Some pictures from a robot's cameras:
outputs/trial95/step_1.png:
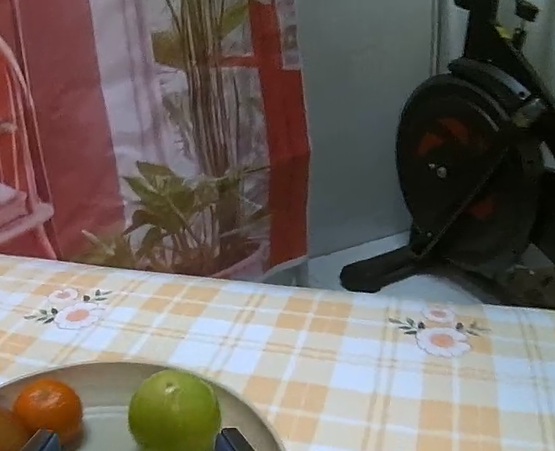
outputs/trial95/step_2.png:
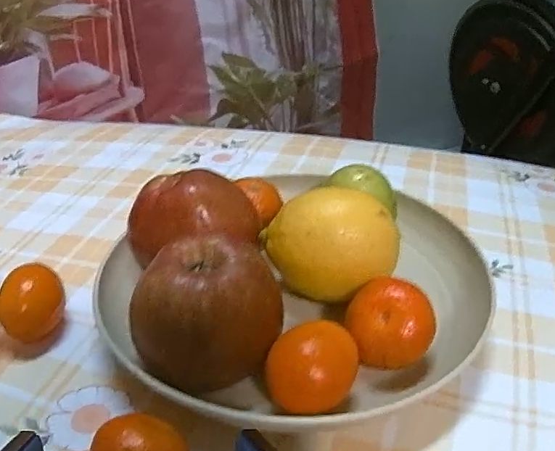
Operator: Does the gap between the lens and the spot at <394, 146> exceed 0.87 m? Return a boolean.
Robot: False
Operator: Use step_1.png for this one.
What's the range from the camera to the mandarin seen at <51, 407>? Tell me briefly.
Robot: 0.246 m from the camera.
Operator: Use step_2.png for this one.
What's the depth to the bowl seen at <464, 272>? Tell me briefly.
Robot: About 0.269 m from the camera.
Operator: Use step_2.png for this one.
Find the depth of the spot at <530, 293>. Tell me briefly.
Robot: 0.282 m from the camera.
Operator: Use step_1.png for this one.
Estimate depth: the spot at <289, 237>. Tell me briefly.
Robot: Maybe 1.073 m.
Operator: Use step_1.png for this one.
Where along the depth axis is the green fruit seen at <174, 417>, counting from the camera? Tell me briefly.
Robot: Depth: 0.233 m.
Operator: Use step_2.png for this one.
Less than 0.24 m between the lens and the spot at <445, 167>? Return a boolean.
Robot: False
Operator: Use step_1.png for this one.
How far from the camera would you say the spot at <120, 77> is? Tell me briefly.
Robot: About 0.761 m.
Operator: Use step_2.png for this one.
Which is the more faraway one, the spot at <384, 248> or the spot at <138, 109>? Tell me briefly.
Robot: I'd go with the spot at <138, 109>.
